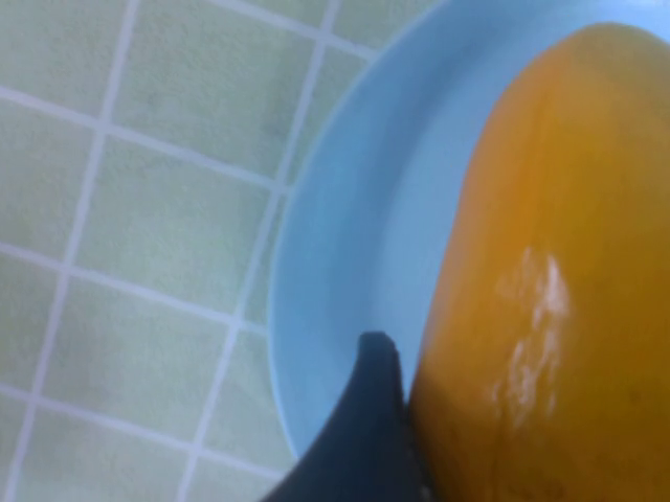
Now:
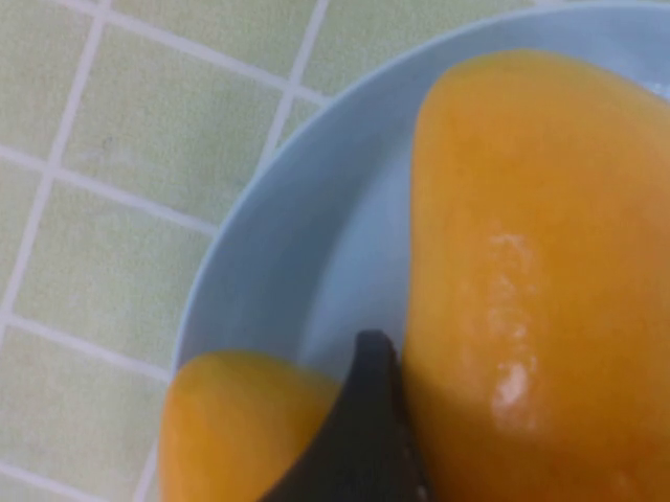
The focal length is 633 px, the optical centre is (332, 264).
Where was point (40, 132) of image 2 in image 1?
[89, 91]
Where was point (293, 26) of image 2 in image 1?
out of view
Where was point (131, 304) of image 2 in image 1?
[184, 251]
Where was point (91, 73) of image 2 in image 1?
[134, 32]
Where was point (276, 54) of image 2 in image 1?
[309, 4]
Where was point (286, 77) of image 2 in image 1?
[318, 27]
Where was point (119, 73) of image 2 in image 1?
[161, 30]
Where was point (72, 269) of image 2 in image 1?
[128, 220]
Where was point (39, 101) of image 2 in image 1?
[86, 62]
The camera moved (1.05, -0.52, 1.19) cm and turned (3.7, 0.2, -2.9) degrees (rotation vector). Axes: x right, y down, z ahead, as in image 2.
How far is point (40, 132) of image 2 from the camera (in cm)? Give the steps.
Match in image 1: (89, 91)
Lens distortion: small
With the camera's turn undone = (89, 91) rotated by (-3.7, -0.2, 2.9) degrees = (98, 122)
Shift in x = 98 - 40 = 58 px
Pixels from centre = 98 - 332 = -234 px
Depth = (focal length * move right - pixels from centre * move ahead) / shift = (633 * 1.05 - (-234) * 1.19) / 58 = (664.65 - (-278.46)) / 58 = 943.11 / 58 = 16.3 cm
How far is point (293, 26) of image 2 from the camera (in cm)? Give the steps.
Match in image 1: out of view, so can't triangulate
Depth ~ 15.8 cm
